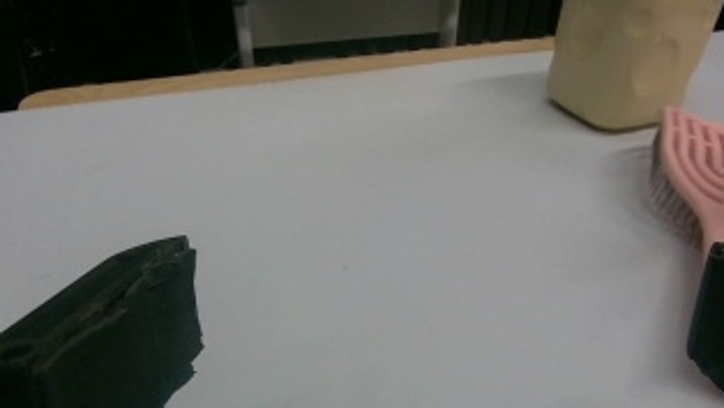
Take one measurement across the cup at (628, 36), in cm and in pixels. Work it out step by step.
True span ≈ 10.0 cm
Opposite edges: (558, 19), (699, 54)
Span in the image = √((699 - 558)² + (54 - 19)²) = 145 px
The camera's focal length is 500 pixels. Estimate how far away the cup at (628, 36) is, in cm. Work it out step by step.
Distance from the camera = focal length · true span / span in the image = 500 · 10.0 / 145 = 34.5 cm
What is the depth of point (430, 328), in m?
0.21
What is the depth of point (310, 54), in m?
1.91
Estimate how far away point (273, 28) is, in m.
1.67
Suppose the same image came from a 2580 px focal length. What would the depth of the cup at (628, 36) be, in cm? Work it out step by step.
Distance from the camera = focal length · true span / span in the image = 2580 · 10.0 / 145 = 177.9 cm
